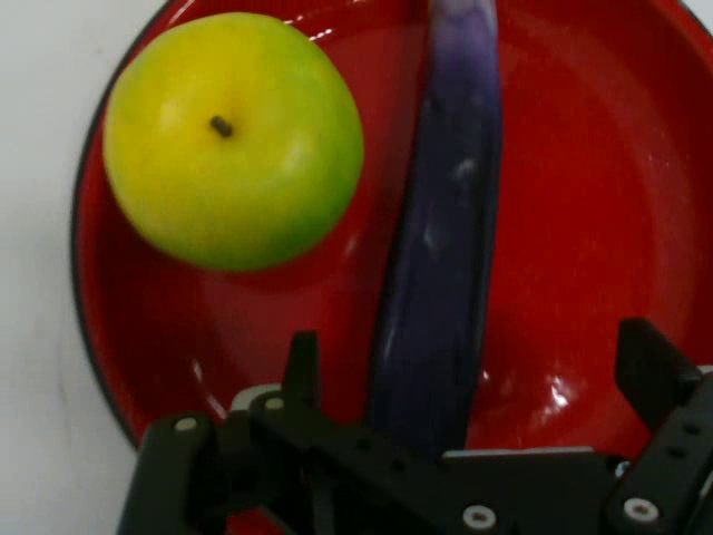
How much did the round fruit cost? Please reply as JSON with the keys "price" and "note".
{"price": null, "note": "The price can't be told from the photo."}
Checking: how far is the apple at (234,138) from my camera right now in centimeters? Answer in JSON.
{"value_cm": 19.6}
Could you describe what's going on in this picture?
A black robotic gripper is positioned over a round red dish with a dark rim. Inside the dish are a yellow-green apple with a short brown stem and a long, dark purple eggplant.
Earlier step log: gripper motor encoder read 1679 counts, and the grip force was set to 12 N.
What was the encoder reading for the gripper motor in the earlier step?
The gripper motor encoder read 1679 counts.
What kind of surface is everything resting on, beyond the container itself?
It rests on a plain white surface.
